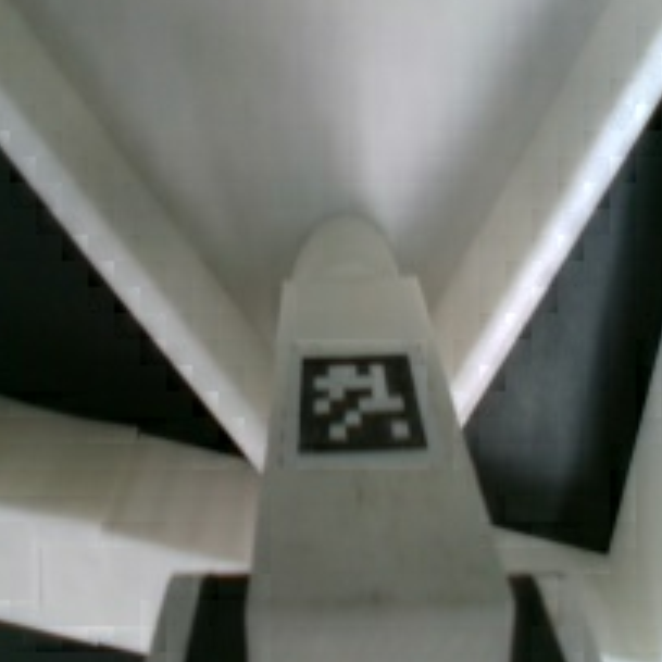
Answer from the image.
**Question:** I want to know how far the spot at x=102, y=236 is from the camera.
**Answer:** ~12.2 cm.

**Question:** If I'm looking through this camera, how far away is the spot at x=34, y=285?
**Answer:** ~14.7 cm.

**Question:** How far back is the spot at x=24, y=392 relative to the spot at x=604, y=76, as seen by the camera?
**Answer:** ~3.1 cm.

**Question:** does the spot at x=24, y=591 exceed 8 cm in distance from the camera
**Answer:** Yes.

**Question:** Find the distance between the spot at x=83, y=513 and the camera.
**Answer:** ~13.4 cm.

**Question:** I want to know how far the spot at x=83, y=513 is from the spot at x=383, y=4.
**Answer:** ~10.6 cm.

**Question:** Estimate the distance from the camera to the spot at x=383, y=4.
**Answer:** ~12.9 cm.

**Question:** Estimate, in the real 3D scene, the distance from the spot at x=102, y=236 to the spot at x=604, y=76.
**Answer:** ~12.1 cm.

